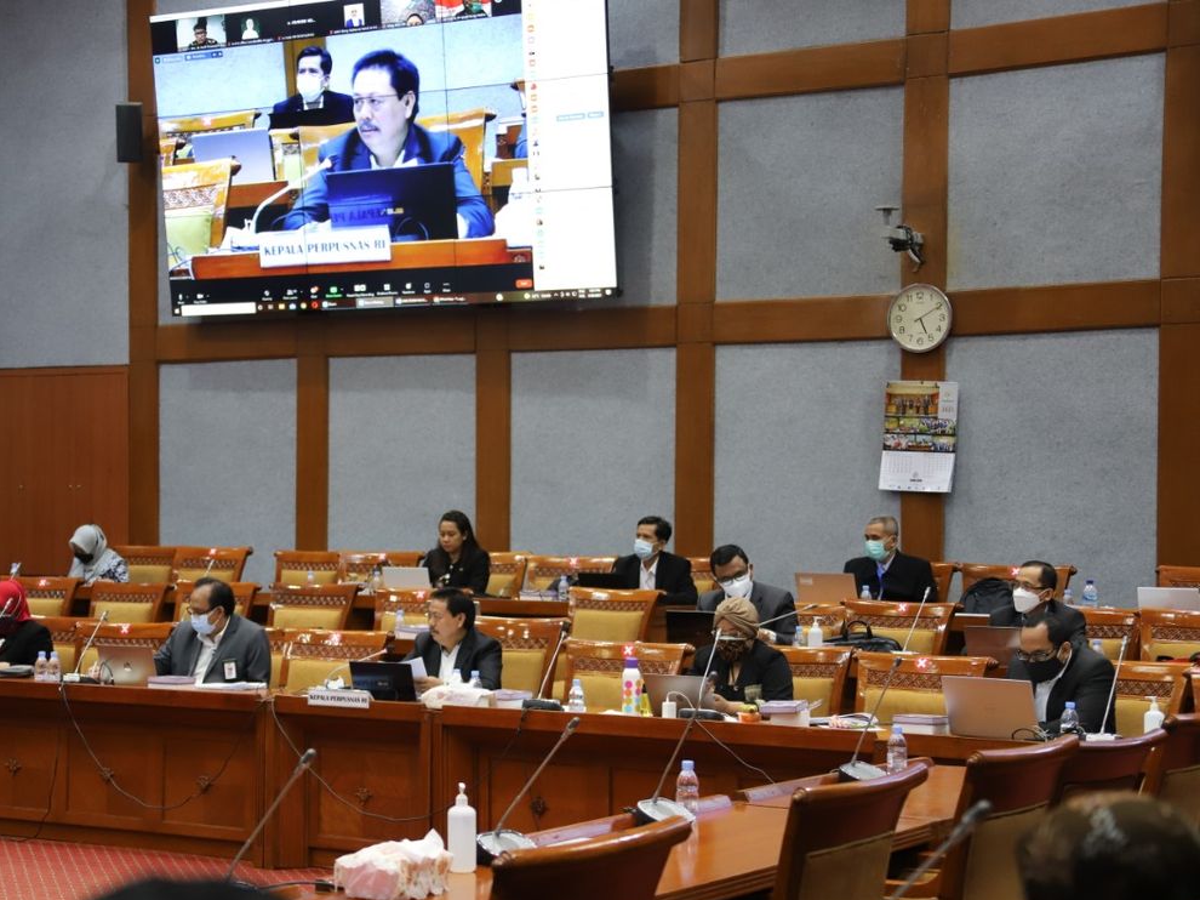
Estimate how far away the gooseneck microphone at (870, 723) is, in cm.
457.0
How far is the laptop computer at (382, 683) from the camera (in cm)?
650.0
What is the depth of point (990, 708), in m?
5.406
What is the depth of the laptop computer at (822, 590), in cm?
942.2
